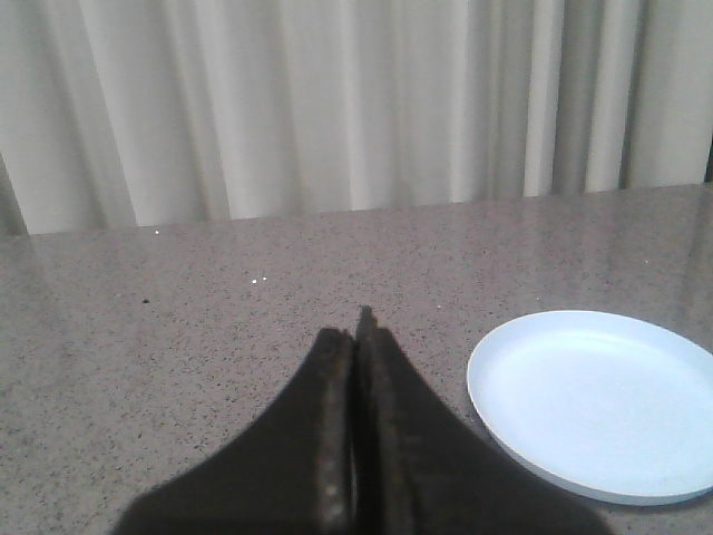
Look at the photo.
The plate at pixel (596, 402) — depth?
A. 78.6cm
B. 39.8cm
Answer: B
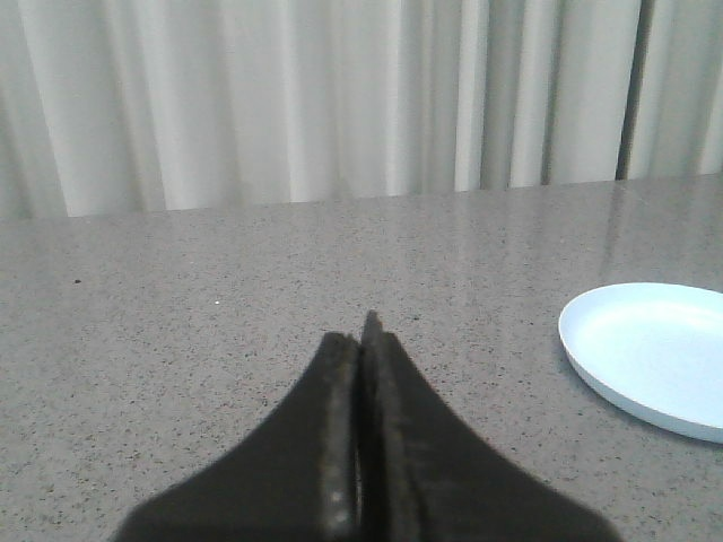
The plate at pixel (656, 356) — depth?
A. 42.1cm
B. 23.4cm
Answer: A
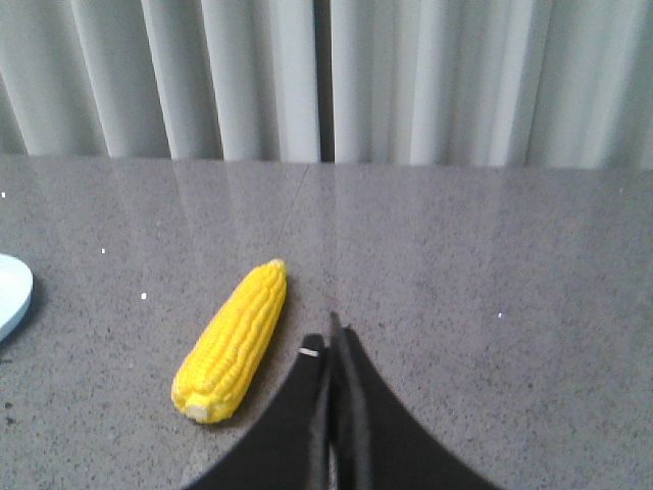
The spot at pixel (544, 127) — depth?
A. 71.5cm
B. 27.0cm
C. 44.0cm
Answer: A
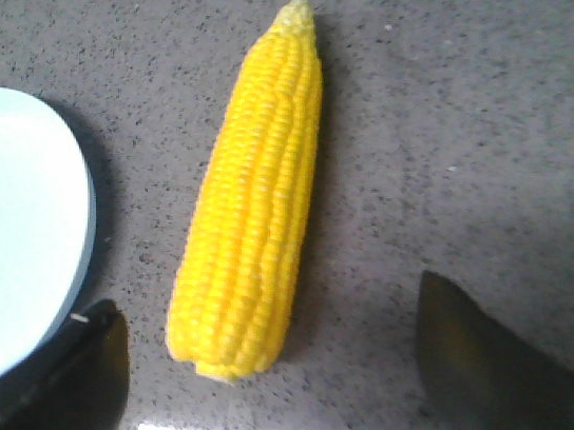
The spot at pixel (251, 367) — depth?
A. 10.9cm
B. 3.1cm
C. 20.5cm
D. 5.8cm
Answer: C
